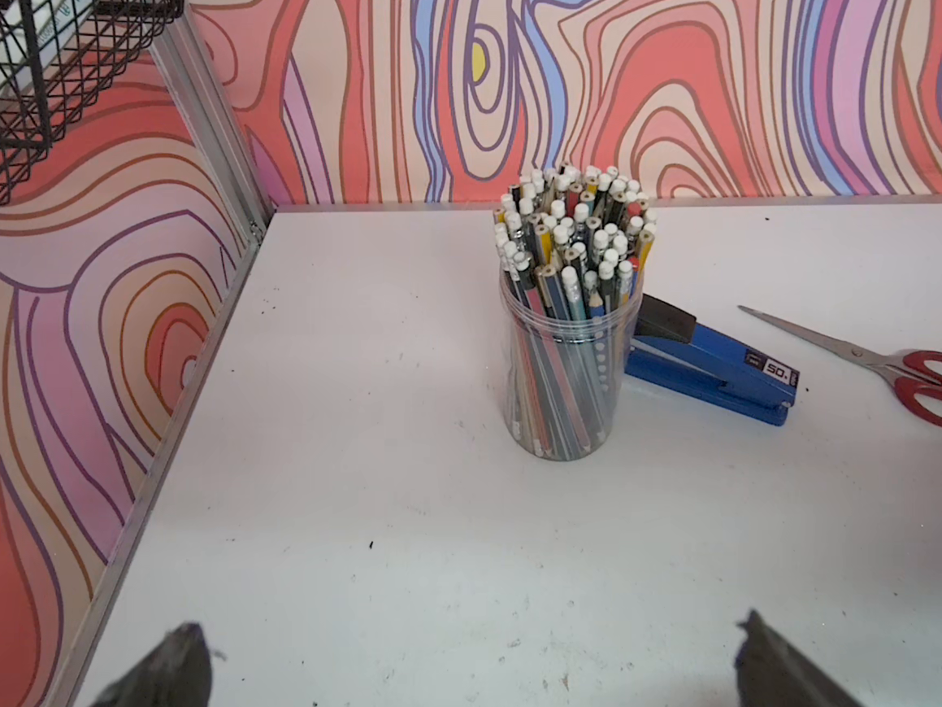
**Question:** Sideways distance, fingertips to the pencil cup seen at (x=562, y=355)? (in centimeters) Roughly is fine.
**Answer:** The lateral shift required before the jaws line up with the pencil cup seen at (x=562, y=355) is 6 centimeters right.

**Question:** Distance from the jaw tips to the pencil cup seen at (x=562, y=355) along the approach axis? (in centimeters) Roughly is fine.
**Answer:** In the pointing direction, the distance still to close between the jaws and the pencil cup seen at (x=562, y=355) is 22 centimeters.

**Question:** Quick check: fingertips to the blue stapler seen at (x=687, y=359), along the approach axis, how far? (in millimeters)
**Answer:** Projected onto the approach axis, the distance from the fingertips to the blue stapler seen at (x=687, y=359) comes to 300 millimeters.

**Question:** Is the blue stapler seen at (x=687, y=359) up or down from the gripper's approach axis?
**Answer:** For pointing at the blue stapler seen at (x=687, y=359), the required vertical shift in the gripper's own frame is down.

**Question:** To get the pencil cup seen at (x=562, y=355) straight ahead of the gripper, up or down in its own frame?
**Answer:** In the gripper's own frame, pointing straight at the pencil cup seen at (x=562, y=355) requires the gripper to move down.

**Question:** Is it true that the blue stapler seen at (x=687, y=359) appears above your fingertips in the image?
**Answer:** Yes.

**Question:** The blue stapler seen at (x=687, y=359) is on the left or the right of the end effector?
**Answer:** For alignment with the blue stapler seen at (x=687, y=359), the direction of travel is right.

